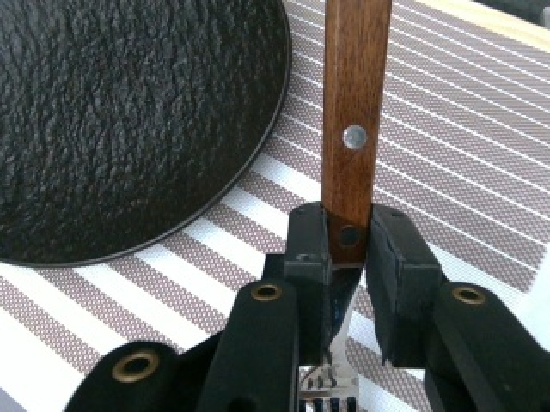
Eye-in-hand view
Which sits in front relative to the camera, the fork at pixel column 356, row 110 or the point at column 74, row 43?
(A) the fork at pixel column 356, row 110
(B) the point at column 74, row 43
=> A
